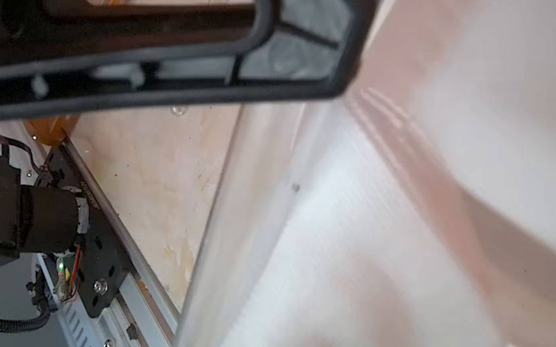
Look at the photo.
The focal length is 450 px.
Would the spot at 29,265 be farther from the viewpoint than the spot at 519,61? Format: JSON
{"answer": true}

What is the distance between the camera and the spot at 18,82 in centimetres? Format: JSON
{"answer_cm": 6.7}

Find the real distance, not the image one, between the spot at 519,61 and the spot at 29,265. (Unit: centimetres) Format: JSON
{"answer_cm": 52.7}

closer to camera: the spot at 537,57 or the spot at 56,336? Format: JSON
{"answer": "spot at 537,57"}

